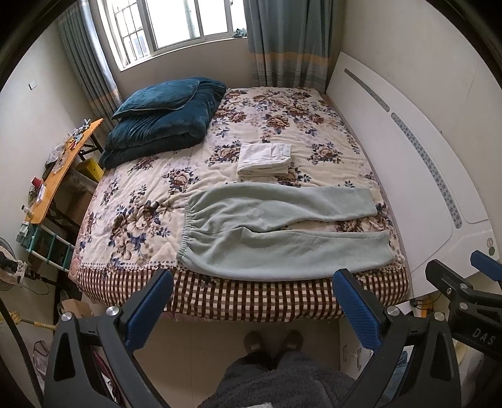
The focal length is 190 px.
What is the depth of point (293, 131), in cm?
113.8
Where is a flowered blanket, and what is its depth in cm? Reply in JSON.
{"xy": [129, 235], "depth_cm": 82.3}
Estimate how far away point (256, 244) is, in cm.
75.0
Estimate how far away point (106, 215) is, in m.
0.90
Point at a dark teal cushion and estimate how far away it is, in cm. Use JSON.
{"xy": [171, 95], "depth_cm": 105.0}
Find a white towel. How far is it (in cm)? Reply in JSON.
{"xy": [259, 159], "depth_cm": 96.6}
